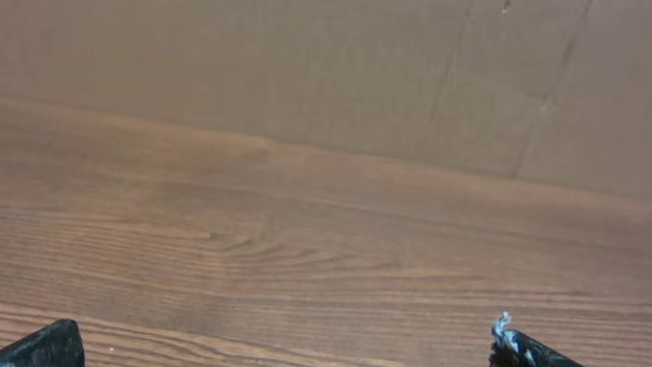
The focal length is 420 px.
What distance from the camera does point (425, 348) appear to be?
32.1cm

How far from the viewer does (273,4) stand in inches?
21.45

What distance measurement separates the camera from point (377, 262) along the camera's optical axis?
40.4 cm

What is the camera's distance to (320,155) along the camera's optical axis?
1.970 ft

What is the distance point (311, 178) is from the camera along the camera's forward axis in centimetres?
53.2

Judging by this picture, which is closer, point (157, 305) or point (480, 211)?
point (157, 305)

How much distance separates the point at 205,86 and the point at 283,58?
0.120 m

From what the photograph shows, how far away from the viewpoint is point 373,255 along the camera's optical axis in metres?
0.413

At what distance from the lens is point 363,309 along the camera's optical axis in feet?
1.133

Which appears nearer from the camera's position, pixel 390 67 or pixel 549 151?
pixel 390 67

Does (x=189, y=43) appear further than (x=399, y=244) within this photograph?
Yes

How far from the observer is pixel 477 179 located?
620 millimetres

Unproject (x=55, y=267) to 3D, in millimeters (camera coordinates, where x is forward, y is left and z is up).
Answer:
(319, 219, -68)

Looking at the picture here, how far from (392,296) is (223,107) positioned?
1.243ft

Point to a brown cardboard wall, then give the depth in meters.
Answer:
(331, 56), 0.574 meters

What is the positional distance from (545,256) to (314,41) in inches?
15.05

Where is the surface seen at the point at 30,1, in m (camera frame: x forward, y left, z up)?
(0.540, 0.401, 0.246)

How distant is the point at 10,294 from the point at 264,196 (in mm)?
255
